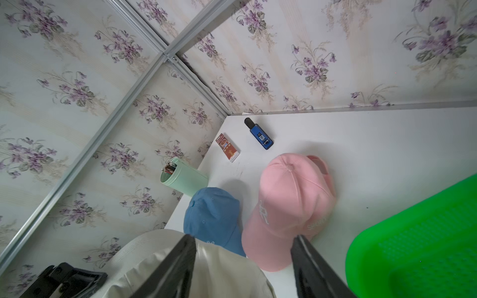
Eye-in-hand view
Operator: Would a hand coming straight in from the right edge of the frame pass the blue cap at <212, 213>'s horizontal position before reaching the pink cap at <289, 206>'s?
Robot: No
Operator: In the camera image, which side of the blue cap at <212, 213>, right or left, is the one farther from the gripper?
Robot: Left
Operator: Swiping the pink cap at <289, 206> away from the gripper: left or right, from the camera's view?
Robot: Right
